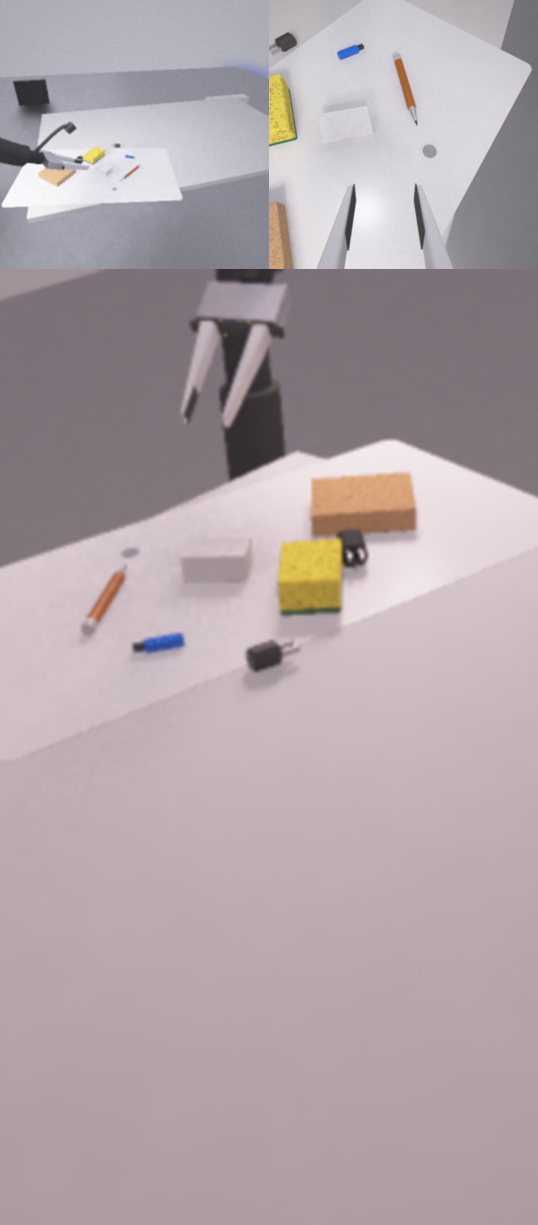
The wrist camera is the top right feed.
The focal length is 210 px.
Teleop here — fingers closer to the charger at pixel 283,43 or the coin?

the coin

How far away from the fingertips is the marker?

~0.222 m

